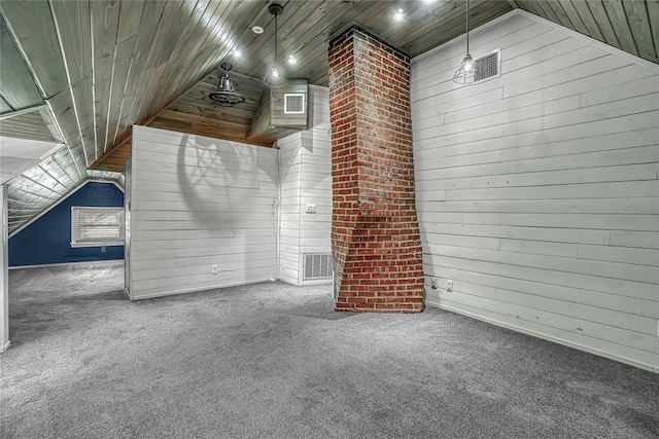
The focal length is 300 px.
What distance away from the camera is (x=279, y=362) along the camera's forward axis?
2.11 meters

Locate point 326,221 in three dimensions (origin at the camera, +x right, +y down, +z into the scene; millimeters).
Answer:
(-38, 30, 4496)

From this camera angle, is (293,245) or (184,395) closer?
(184,395)

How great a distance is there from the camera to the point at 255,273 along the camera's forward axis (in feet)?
15.1

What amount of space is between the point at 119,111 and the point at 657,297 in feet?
14.8

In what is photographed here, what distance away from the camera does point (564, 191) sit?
2.48 m

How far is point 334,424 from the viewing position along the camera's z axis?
1507 millimetres

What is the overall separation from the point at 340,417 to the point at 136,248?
10.7ft

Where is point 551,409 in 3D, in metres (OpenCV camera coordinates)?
(1.19, 1.03, 1.64)

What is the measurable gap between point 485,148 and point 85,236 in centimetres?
769

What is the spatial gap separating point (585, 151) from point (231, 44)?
3408 millimetres

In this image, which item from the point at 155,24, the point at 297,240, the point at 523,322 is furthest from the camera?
the point at 297,240

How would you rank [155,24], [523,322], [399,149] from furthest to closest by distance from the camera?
[399,149] > [523,322] > [155,24]

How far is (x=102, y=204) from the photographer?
671 cm

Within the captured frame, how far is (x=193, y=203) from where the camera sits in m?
4.10

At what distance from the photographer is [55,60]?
125cm

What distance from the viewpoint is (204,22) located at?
2066 mm

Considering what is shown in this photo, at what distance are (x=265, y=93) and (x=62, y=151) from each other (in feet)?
8.45

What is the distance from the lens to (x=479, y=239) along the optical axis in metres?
3.01

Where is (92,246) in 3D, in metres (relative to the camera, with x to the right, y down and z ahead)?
(-5.09, 0.57, 6.53)

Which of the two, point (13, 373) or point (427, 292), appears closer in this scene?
point (13, 373)

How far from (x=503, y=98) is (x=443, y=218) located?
127cm

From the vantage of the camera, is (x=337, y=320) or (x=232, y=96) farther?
(x=232, y=96)
